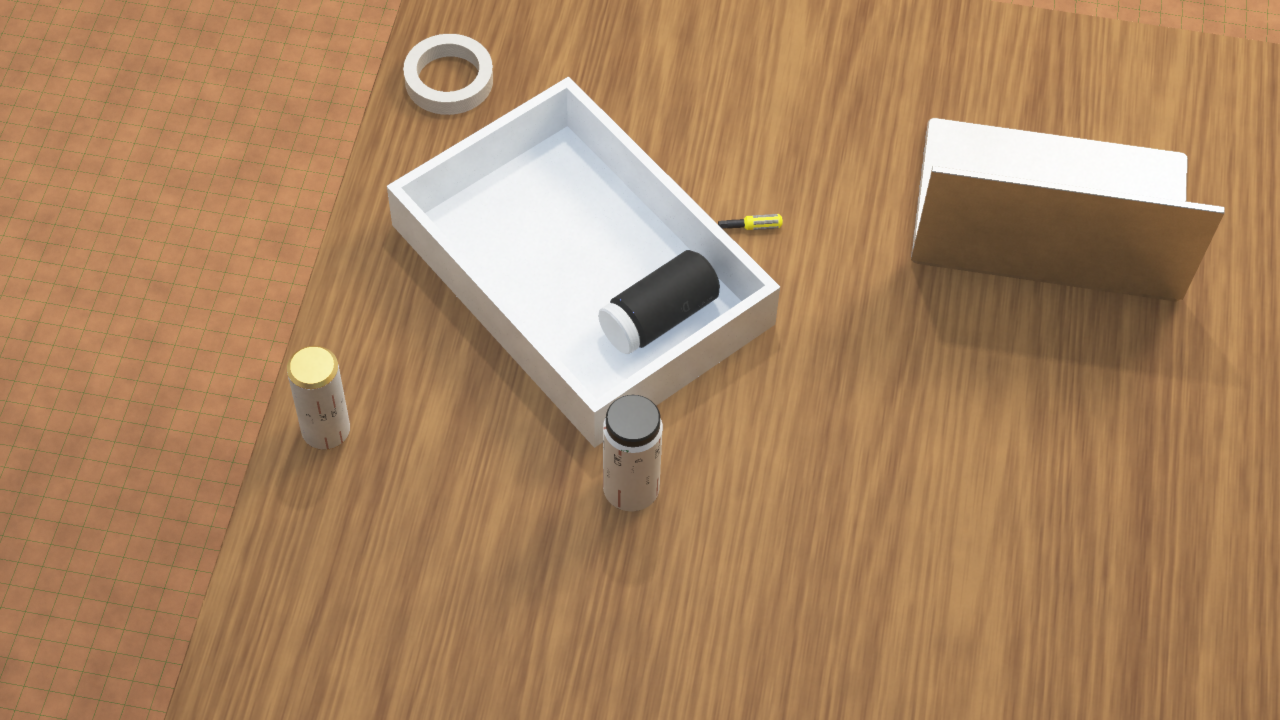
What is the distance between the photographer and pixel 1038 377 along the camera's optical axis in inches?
92.52

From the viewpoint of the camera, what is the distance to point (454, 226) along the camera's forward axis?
2.444 m

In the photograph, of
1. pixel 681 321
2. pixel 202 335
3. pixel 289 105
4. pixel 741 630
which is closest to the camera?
pixel 741 630

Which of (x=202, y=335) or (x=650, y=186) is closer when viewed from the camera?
(x=650, y=186)

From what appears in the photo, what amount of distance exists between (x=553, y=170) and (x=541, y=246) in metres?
0.111

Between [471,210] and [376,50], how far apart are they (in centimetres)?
132.9

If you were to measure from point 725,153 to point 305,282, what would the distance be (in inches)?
44.76

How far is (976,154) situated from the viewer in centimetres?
250.2

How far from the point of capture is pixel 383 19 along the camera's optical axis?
3744 millimetres

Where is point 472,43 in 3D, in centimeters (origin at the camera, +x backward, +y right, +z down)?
(-256.6, -20.4, -38.5)

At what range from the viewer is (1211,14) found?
378.3 centimetres

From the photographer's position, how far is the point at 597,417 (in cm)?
224.3

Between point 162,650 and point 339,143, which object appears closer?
point 162,650

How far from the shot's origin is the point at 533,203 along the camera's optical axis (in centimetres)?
246.4

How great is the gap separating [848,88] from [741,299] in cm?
34.6

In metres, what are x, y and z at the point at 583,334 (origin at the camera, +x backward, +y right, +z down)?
(-2.367, -0.063, -0.029)

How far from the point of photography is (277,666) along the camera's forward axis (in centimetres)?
214.8
